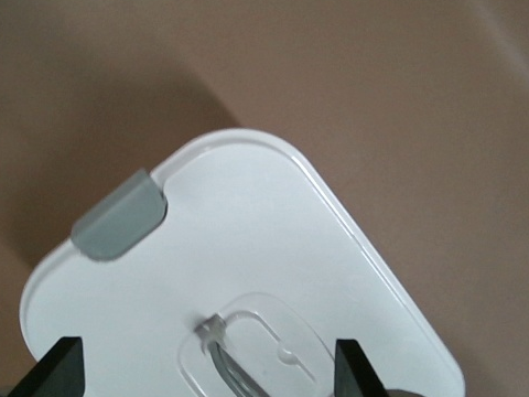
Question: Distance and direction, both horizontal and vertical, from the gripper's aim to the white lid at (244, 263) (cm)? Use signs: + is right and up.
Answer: [1.6, 0.8]

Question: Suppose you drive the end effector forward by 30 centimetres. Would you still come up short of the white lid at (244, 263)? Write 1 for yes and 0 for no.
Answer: 0

